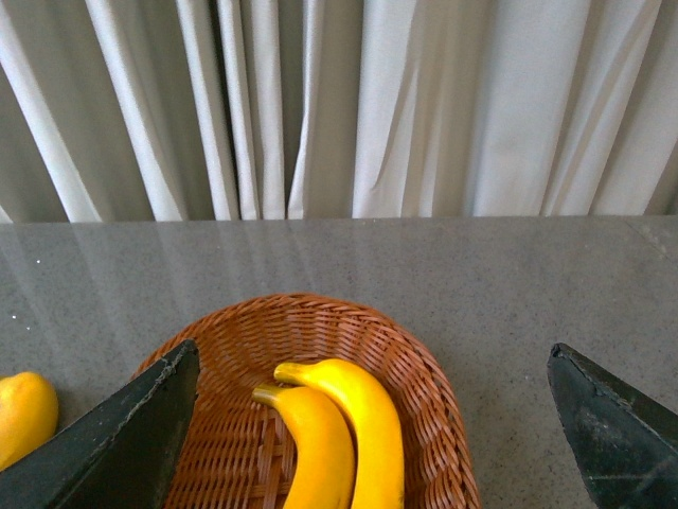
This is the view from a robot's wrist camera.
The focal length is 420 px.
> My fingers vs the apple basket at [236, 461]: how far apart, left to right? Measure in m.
0.083 left
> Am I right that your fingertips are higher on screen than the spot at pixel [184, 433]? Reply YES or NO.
YES.
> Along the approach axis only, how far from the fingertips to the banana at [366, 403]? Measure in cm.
13.5
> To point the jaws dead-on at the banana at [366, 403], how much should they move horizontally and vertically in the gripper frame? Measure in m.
0.011 right and 0.172 down
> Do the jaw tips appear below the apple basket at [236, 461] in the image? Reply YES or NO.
NO.
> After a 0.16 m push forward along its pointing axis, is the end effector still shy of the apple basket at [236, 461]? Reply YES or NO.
NO.
